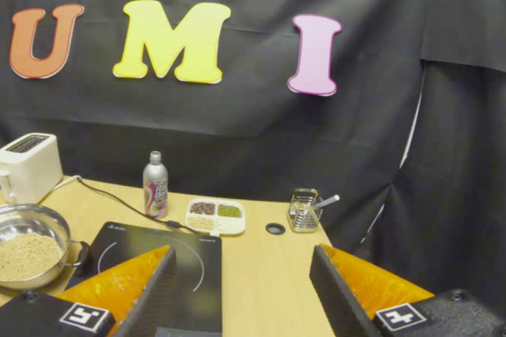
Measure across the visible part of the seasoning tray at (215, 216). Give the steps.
Physical size ≈ 16.4 cm
Opposite edges: (185, 214), (246, 219)
Size in the image = √((246 - 185)² + (219 - 214)²) = 61 px
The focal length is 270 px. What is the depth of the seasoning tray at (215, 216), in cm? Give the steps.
Depth = focal length × physical size / size in the image = 270 × 16.4 / 61 = 72.6 cm
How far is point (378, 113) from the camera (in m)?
0.844
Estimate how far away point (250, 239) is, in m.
0.625
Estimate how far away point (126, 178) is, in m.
0.896
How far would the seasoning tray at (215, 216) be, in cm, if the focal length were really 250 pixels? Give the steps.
Depth = focal length × physical size / size in the image = 250 × 16.4 / 61 = 67.2 cm
